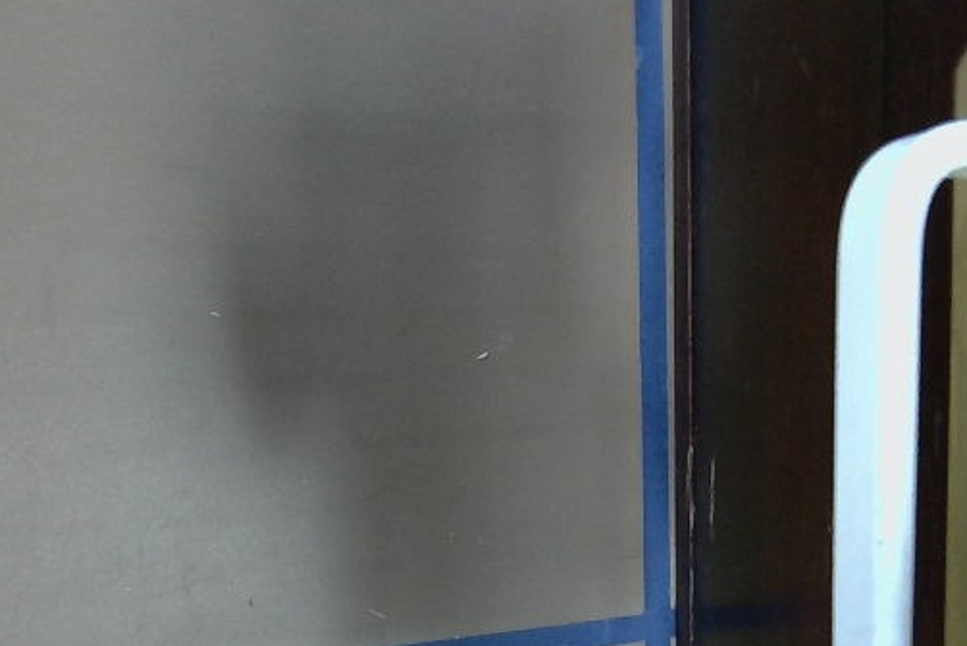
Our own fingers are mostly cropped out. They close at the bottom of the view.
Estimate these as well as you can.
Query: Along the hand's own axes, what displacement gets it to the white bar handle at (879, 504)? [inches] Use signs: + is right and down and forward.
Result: 1.3, -1.1, -0.2
